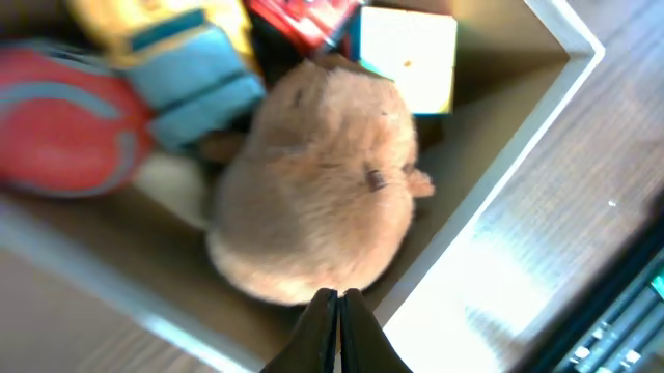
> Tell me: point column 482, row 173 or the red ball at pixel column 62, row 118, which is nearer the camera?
the red ball at pixel column 62, row 118
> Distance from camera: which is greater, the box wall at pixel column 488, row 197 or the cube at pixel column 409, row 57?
the cube
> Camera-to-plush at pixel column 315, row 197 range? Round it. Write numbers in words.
thirteen centimetres
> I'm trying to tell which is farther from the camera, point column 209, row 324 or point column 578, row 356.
point column 578, row 356
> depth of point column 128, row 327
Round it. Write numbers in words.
twenty-one centimetres
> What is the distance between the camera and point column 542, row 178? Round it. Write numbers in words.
twenty-five centimetres
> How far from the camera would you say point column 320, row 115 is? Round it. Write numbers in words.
thirteen centimetres
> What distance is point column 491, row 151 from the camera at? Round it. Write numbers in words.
fifteen centimetres
